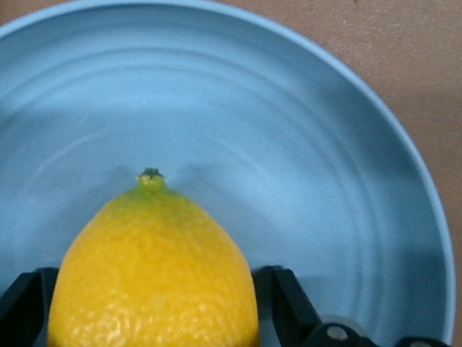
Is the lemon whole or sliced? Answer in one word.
Whole
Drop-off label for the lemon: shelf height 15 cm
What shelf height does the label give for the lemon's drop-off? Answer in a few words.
15 cm
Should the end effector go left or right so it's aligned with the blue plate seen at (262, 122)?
Right.
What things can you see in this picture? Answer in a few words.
A lemon, a blue plate, black gripper fingers and a brown surface
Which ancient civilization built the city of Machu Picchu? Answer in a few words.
The Inca
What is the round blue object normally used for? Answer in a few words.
Serving or holding food
